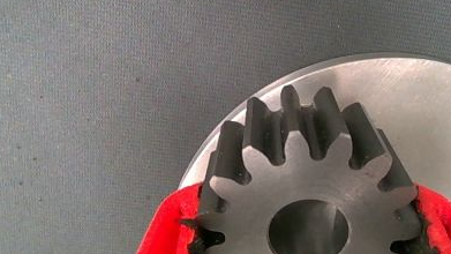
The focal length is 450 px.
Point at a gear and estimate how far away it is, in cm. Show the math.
Location: (307, 194)
Endpoints: (207, 174), (418, 232)
Size in the image = √((418 − 207)² + (232 − 174)²) = 219 px
Actual size ≈ 4.1 cm
Depth = focal length × actual size / size in the image = 450 × 4.1 / 219 = 8.4 cm
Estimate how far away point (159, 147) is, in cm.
14.2
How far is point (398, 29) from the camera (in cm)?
13.7
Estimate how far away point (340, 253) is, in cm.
8.6
